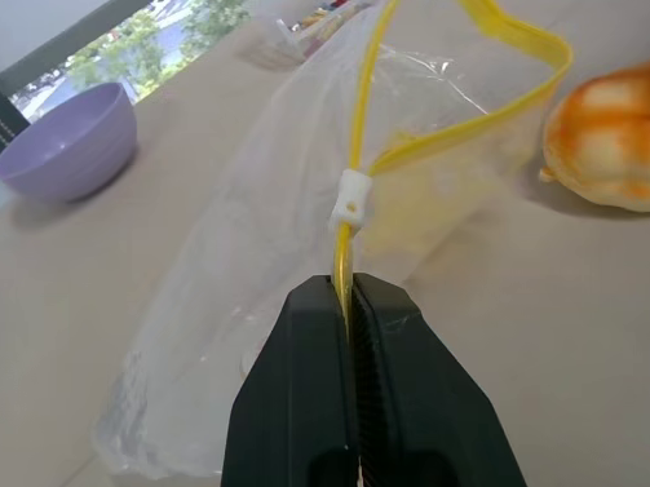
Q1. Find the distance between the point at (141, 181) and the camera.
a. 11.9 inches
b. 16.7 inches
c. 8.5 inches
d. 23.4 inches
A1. b

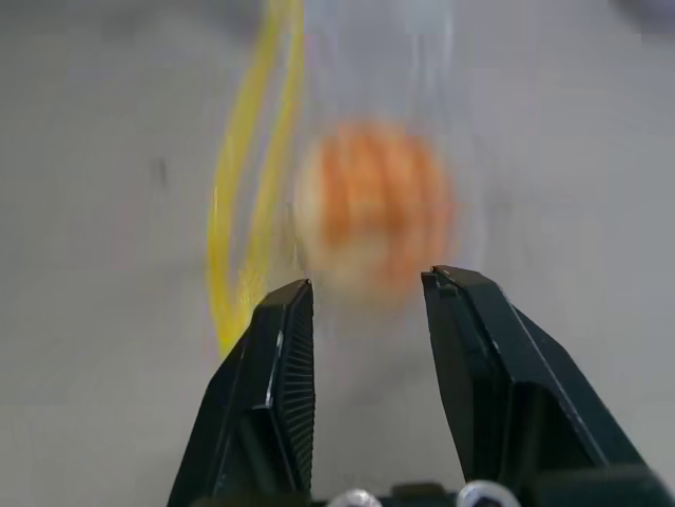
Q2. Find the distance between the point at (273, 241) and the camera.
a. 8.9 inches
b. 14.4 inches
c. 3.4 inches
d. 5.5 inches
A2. a

